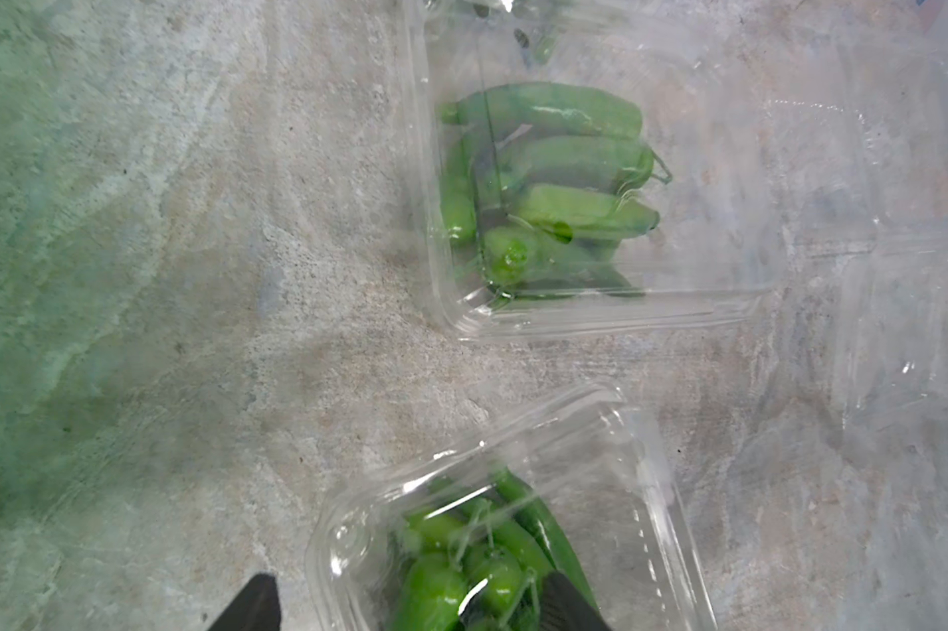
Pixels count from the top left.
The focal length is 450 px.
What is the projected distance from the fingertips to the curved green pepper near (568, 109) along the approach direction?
The curved green pepper near (568, 109) is 168 mm ahead.
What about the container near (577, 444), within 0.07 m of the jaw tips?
no
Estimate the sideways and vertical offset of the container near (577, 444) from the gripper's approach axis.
The sideways and vertical offset from the gripper's axis to the container near (577, 444) is 87 mm right and 63 mm down.
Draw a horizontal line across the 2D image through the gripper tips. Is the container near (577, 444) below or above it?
In the 2D image, the container near (577, 444) is above the gripper tips.
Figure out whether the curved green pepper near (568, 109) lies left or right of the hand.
I'd say right.
